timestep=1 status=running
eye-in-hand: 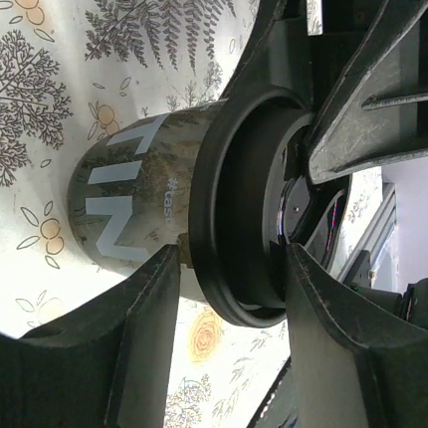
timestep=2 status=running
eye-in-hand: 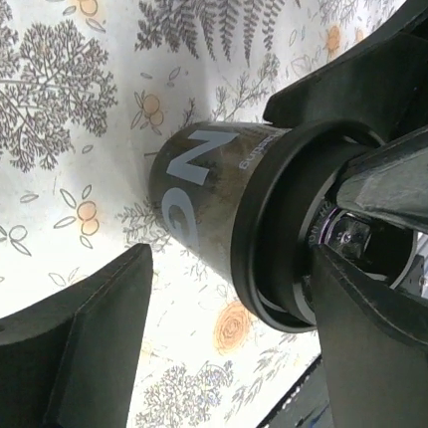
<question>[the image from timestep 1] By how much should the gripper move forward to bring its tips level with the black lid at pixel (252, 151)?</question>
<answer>0.016 m</answer>
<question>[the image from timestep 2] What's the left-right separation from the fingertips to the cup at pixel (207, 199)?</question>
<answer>0.010 m to the left</answer>
